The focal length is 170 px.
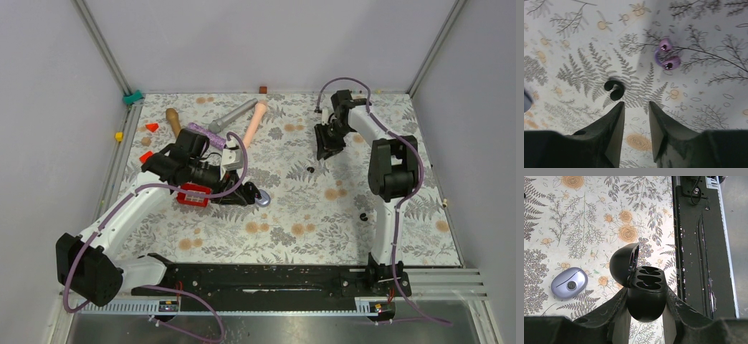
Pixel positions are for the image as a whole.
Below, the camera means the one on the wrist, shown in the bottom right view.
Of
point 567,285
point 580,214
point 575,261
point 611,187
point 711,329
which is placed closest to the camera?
point 711,329

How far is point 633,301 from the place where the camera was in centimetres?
9.8

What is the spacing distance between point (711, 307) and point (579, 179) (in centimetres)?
40.8

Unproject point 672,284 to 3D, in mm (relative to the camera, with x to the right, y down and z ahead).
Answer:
(78, 52, 368)

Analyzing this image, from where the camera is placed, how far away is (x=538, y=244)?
349 mm

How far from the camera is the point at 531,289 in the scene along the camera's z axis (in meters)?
0.323

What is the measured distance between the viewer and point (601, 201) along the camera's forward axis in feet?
1.310

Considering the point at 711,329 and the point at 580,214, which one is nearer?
the point at 711,329

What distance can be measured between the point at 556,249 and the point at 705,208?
36.0 cm

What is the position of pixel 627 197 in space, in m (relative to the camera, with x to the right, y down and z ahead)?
(-0.020, -0.147, 0.414)

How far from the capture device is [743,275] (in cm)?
40.0

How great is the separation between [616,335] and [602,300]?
0.910ft

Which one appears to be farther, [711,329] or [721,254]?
[721,254]

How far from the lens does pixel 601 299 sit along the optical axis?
0.336 meters

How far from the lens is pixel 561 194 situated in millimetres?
388

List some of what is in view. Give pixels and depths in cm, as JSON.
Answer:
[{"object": "open black charging case", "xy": [647, 287], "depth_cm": 10.0}]

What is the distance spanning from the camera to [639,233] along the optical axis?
391 millimetres

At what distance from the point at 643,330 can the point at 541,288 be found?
20.3 centimetres
